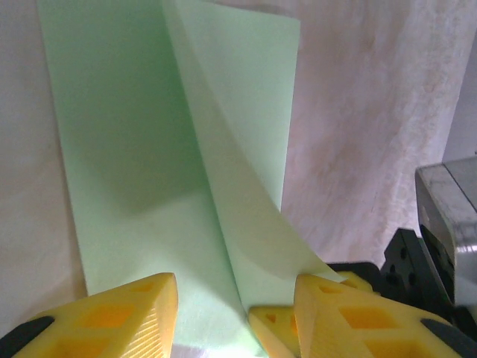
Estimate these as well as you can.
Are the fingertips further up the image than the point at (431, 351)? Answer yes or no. yes
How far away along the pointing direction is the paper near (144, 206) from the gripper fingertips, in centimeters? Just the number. 1.4
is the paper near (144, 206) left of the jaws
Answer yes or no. yes
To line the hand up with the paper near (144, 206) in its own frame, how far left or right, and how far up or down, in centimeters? 3.0 to the left, then 2.2 up
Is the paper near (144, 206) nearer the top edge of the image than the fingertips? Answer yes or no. yes
